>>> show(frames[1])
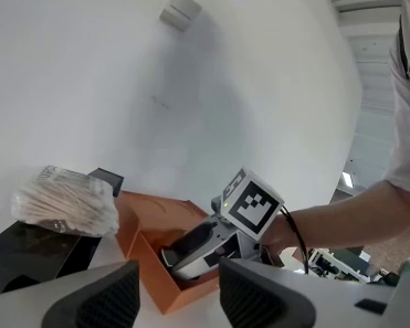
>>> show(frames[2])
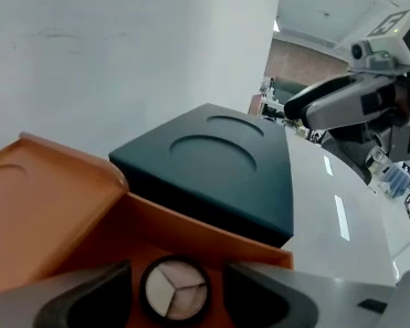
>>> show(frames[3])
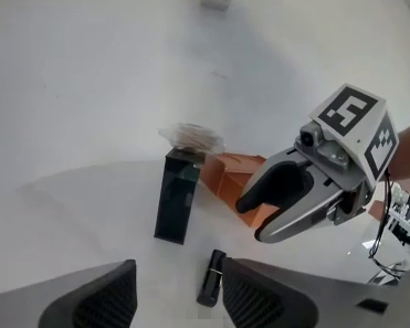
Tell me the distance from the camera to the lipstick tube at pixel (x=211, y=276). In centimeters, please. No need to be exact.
17
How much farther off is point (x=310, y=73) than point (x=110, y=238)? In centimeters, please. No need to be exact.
41
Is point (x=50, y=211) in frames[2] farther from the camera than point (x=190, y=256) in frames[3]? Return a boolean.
false
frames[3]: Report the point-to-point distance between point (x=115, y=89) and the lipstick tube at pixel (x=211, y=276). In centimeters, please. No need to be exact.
55
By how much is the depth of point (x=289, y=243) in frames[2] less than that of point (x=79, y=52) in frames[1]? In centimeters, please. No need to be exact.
13
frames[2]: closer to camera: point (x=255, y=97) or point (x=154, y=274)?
point (x=154, y=274)
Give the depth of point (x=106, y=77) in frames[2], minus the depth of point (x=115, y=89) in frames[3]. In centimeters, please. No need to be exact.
-24
